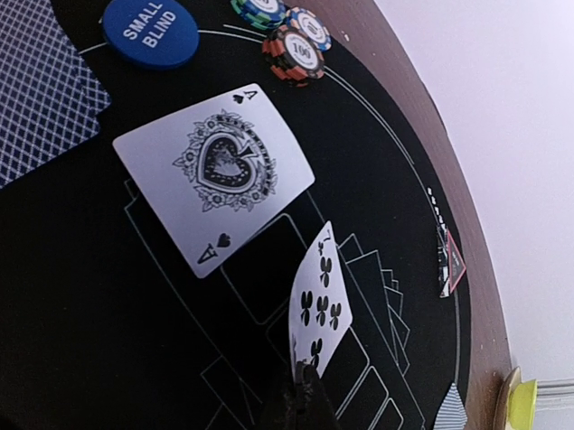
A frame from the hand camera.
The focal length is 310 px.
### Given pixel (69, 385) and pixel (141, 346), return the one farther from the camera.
Pixel (141, 346)

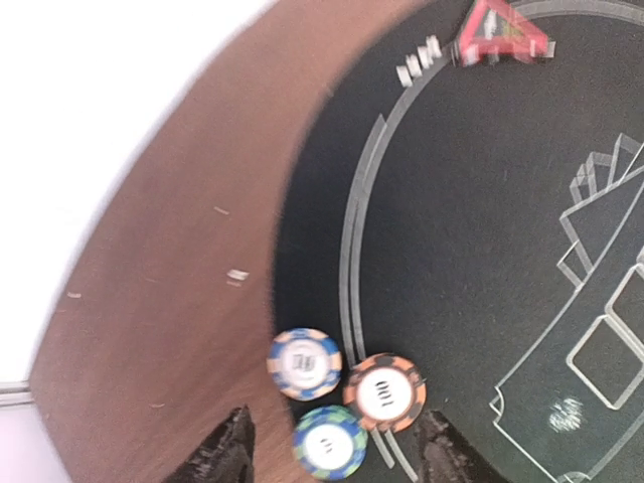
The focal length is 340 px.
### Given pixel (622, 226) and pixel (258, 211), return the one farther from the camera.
Pixel (258, 211)

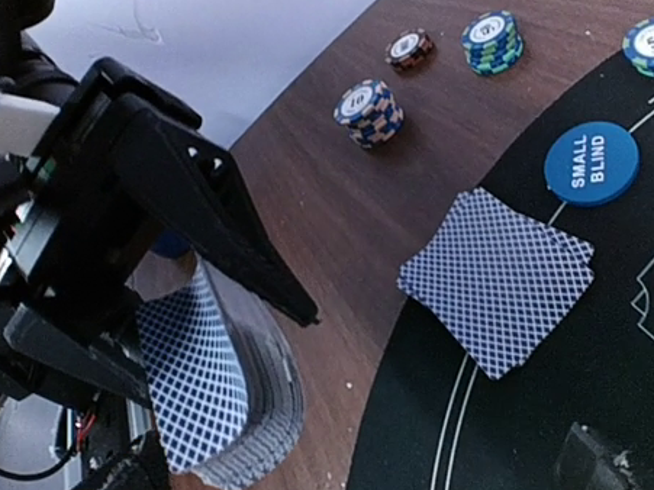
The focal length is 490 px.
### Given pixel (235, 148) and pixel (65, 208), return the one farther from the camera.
Pixel (235, 148)

